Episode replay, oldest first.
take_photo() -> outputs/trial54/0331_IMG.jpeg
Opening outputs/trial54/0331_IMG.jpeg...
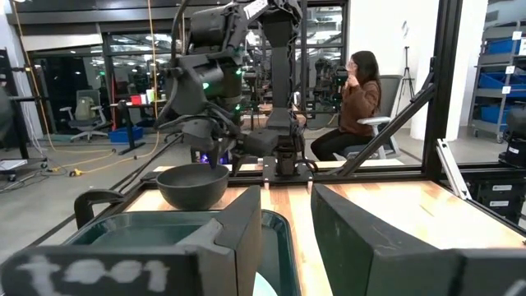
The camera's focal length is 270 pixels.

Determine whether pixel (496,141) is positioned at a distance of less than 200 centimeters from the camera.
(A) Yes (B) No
(B)
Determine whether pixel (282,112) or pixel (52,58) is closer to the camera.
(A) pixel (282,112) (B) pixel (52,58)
(A)
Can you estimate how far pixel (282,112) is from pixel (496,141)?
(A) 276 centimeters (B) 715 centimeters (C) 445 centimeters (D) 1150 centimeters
(C)
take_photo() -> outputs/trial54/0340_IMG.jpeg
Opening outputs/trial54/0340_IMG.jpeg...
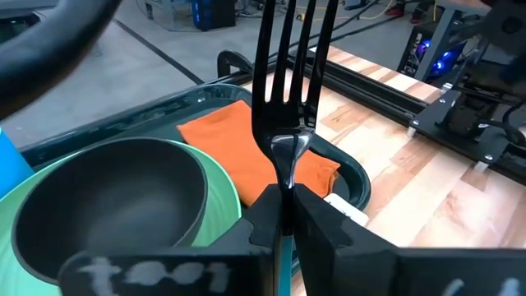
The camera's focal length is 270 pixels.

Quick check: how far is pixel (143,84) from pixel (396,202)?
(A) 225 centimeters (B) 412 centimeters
(A)
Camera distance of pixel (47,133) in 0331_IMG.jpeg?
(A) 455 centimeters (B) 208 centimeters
(A)
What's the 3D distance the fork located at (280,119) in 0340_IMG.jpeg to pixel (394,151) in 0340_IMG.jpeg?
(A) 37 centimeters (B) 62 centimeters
(A)
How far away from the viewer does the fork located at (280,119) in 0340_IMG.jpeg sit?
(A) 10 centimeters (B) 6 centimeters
(A)
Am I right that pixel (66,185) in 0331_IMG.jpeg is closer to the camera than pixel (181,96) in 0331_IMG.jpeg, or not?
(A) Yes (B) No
(B)
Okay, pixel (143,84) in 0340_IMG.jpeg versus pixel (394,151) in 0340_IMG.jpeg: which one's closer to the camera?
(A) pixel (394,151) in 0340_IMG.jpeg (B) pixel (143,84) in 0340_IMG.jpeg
(A)
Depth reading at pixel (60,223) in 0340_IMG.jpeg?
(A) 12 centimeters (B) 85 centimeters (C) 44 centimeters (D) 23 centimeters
(D)
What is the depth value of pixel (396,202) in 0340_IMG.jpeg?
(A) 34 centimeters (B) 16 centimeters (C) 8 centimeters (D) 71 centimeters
(A)
